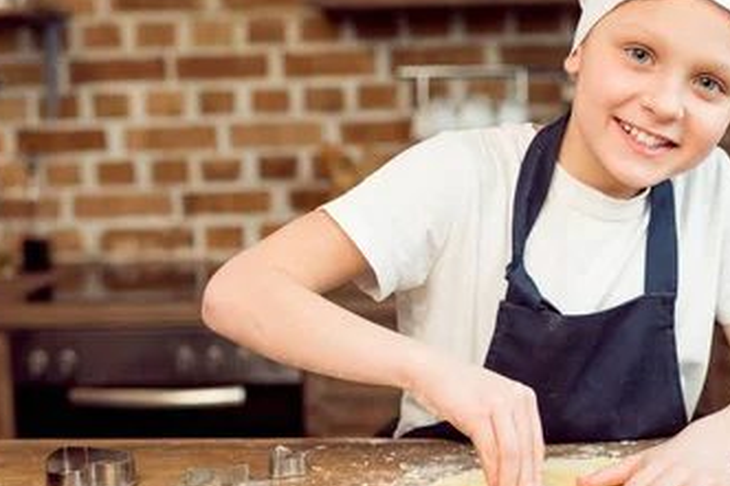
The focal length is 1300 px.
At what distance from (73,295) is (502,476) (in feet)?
5.92

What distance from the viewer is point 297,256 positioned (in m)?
1.43

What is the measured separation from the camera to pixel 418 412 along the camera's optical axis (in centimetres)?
159

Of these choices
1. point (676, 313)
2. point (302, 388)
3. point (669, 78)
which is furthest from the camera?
point (302, 388)

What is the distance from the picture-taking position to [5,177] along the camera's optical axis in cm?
327

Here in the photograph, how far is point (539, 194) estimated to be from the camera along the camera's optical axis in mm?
1586

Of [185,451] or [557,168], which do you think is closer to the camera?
[185,451]

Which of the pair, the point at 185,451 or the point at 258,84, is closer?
the point at 185,451

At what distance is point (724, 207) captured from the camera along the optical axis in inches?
62.9

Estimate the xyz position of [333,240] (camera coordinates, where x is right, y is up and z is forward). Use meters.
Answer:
(-0.04, 0.00, 1.47)

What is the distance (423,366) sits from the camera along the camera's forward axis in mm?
1237

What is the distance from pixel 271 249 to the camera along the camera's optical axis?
1427 millimetres

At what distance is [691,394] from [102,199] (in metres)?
1.98

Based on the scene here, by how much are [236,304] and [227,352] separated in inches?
51.0

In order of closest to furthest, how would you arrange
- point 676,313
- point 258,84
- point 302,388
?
point 676,313 → point 302,388 → point 258,84

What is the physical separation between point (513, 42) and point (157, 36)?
87 centimetres

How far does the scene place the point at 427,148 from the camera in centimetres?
159

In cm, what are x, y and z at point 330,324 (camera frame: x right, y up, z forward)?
(-3, -8, 133)

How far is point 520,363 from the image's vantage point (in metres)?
1.53

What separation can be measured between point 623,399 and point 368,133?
69.0 inches

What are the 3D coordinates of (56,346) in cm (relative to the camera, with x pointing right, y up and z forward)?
(-63, -21, 269)

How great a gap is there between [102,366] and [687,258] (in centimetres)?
146

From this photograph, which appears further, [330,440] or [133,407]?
[133,407]
